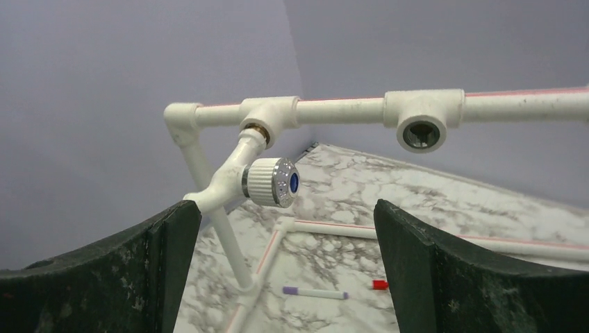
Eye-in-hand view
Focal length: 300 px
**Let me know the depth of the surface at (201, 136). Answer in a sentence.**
From where the picture was taken, the surface at (201, 136) is about 0.739 m away.

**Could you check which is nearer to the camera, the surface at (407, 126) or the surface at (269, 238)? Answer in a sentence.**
From the camera's viewpoint, the closer of the surface at (407, 126) and the surface at (269, 238) is the surface at (407, 126).

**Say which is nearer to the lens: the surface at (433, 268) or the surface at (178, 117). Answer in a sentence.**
Of the two, the surface at (433, 268) and the surface at (178, 117), the one nearest the camera is the surface at (433, 268).

